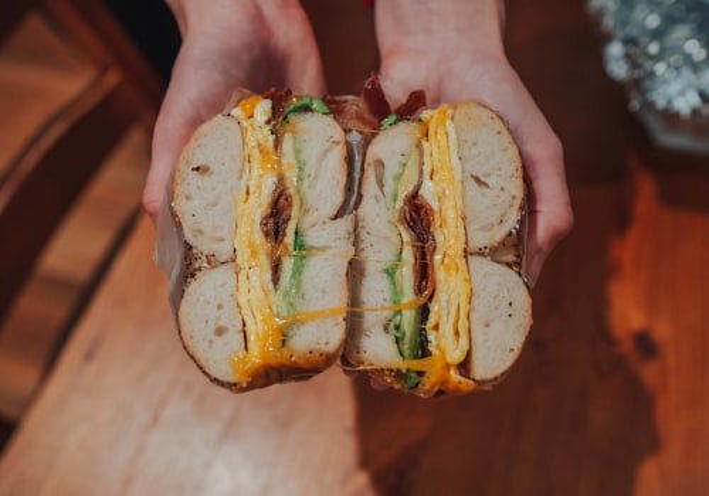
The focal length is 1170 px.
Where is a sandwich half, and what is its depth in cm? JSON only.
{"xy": [265, 243], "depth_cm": 41.1}
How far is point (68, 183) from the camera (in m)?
0.547
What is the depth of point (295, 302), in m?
0.408
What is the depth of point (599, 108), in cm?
56.4
